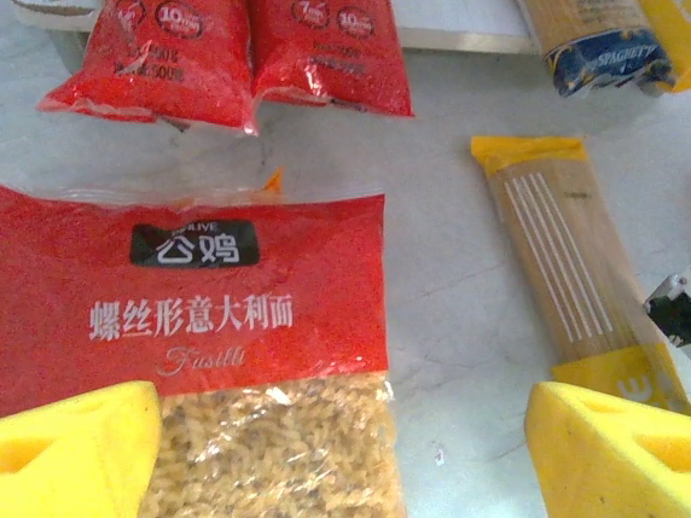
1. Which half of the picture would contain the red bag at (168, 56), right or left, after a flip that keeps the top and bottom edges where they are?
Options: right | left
right
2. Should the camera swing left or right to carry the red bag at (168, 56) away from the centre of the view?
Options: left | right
right
